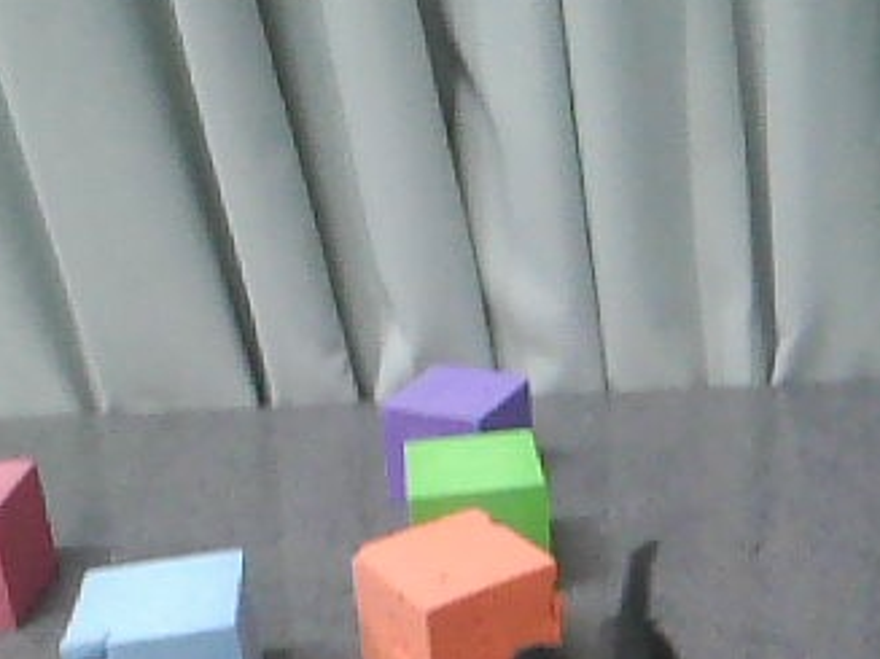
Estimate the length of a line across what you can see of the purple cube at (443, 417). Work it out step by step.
Physical size: about 8.2 cm
Endpoints: (387, 449), (520, 374)
Size in the image = sqrt((520 - 387)^2 + (449 - 374)^2) = 153 px
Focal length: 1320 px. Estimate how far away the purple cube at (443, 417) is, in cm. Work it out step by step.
Depth = focal length * physical size / size in the image = 1320 * 8.2 / 153 = 70.7 cm
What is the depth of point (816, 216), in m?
0.80
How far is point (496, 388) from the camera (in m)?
0.70
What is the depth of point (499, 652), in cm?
52.0
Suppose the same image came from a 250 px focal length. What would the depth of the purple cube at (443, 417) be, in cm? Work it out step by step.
Depth = focal length * physical size / size in the image = 250 * 8.2 / 153 = 13.4 cm
